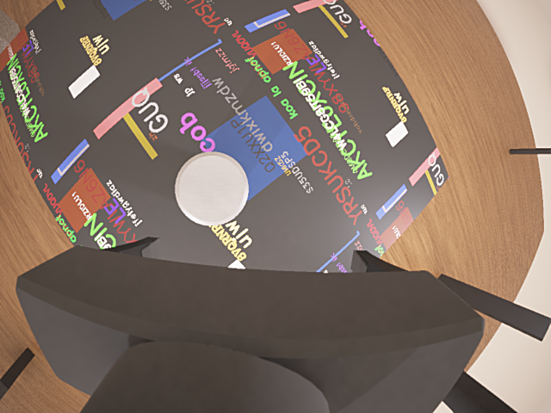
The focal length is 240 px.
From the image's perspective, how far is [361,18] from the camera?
130.0cm

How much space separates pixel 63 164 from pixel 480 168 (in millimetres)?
2821

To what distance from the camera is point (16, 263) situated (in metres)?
0.89

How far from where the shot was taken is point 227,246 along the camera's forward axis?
0.34m

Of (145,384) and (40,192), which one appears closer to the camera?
(145,384)

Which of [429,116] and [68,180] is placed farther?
[429,116]

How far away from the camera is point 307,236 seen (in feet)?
1.20

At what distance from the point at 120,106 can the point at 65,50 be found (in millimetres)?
176

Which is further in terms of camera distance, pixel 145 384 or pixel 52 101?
pixel 52 101

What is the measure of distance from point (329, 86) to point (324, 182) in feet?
0.52

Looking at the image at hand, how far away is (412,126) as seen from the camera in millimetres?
401

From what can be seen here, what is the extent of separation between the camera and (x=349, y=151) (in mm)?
369

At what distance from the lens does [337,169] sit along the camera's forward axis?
1.203 feet

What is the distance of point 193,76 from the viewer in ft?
0.97

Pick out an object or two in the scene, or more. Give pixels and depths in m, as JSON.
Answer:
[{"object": "can", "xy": [211, 188], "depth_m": 0.205}]

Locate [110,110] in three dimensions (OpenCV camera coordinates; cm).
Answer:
(-23.5, -13.7, 27.1)

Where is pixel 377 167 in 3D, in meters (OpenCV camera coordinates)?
(0.175, -0.067, 0.386)

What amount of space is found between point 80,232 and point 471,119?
8.980 ft
